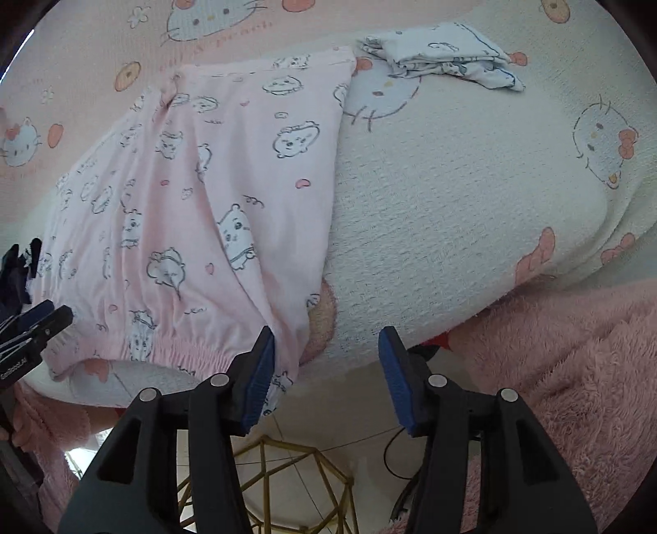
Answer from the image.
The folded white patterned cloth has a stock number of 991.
**Distance of the point located at column 197, row 214 from the lens?**
16.5cm

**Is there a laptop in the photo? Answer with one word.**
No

**Camera distance of point column 171, row 153?**
18.9cm

**Identify the one closer to the camera: point column 426, row 421 or point column 206, row 183.**
point column 426, row 421

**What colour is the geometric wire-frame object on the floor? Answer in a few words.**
Gold

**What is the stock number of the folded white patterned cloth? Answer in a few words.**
991

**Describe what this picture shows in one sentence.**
Black and blue gripper jaws are in front of a bed with a cartoon cat cover, on which lie a pink garment printed with cartoon animals and a folded white patterned cloth.

